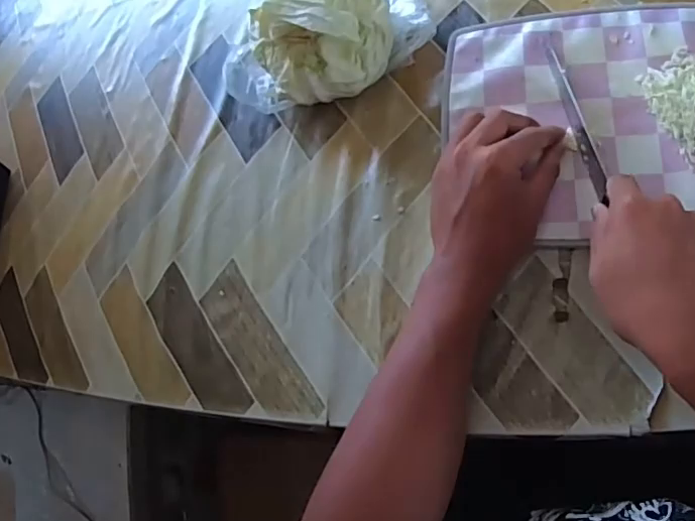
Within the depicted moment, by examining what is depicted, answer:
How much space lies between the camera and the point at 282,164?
582 millimetres

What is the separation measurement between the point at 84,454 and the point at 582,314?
726 mm

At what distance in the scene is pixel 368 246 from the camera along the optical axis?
1.722 ft

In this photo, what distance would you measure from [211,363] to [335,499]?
200 mm

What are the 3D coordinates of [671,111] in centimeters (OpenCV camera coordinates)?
(25.6, -12.2, 43.9)

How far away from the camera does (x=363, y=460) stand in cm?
41.1

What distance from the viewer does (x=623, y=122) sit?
0.465 metres

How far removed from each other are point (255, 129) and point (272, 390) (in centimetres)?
25.1

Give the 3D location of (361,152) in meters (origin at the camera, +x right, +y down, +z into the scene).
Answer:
(0.011, -0.096, 0.552)

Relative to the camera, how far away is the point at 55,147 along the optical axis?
72.3cm

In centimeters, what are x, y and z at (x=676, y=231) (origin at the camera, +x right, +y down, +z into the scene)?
(19.2, -1.6, 32.8)

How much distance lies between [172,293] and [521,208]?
13.45 inches

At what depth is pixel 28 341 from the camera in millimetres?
658

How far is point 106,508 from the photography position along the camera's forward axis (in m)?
0.790

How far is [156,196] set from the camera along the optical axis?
2.072ft

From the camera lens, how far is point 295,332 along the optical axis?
0.533 meters
